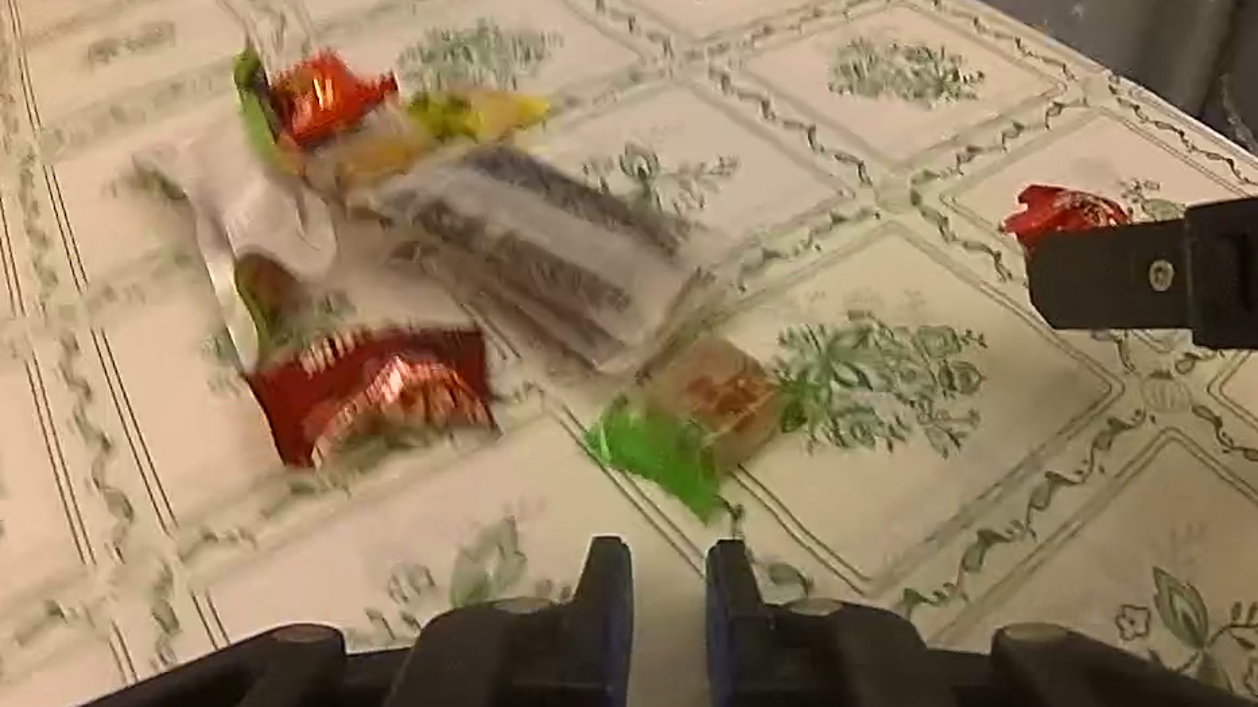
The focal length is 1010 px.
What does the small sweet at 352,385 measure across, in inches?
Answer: 0.9 in
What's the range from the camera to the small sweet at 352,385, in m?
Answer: 0.191 m
